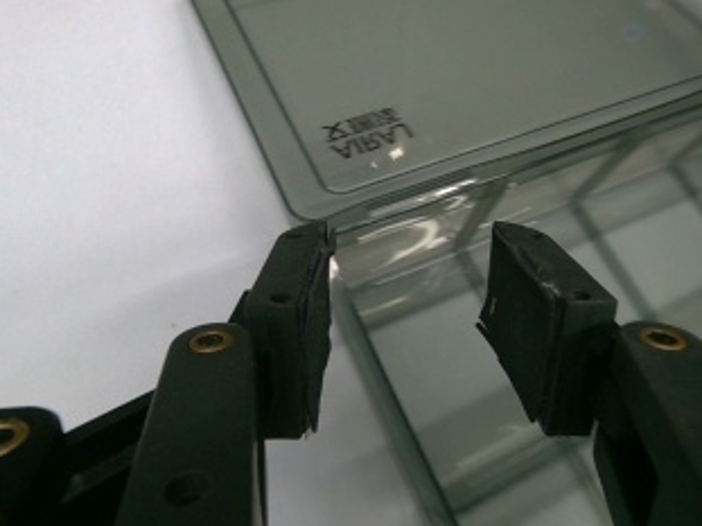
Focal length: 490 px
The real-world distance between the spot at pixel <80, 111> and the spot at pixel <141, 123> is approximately 2.0 centimetres.
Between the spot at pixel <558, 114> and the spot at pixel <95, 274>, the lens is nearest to the spot at pixel <95, 274>.
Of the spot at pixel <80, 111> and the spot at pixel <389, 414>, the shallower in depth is the spot at pixel <389, 414>.
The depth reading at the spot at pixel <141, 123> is 17.1 centimetres.
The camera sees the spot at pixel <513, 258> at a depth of 8.8 centimetres.
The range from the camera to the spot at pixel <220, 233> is 15.7 centimetres.
